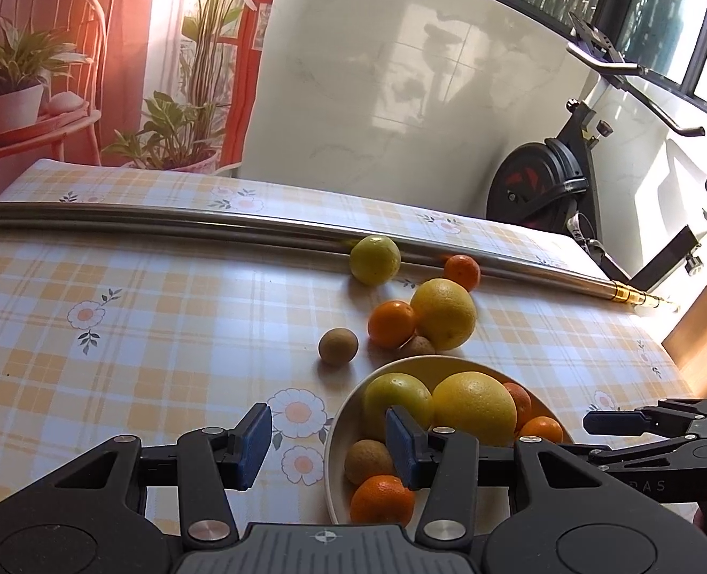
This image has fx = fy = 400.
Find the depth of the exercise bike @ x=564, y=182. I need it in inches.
Roughly 44.4 inches from the viewpoint.
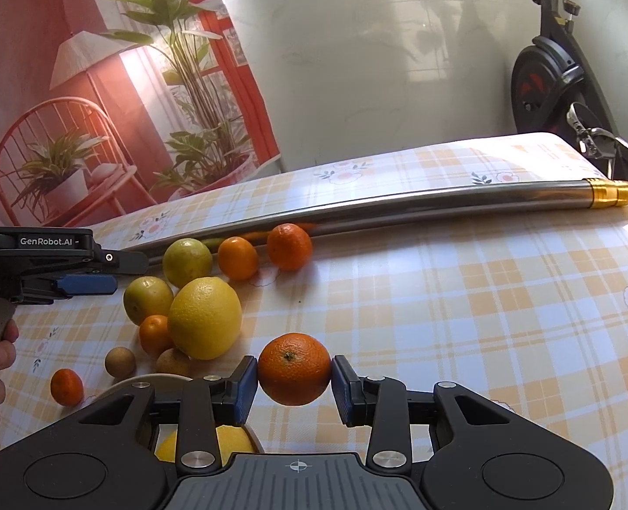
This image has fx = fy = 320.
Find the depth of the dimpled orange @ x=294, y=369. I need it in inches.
Roughly 4.7 inches from the viewpoint.
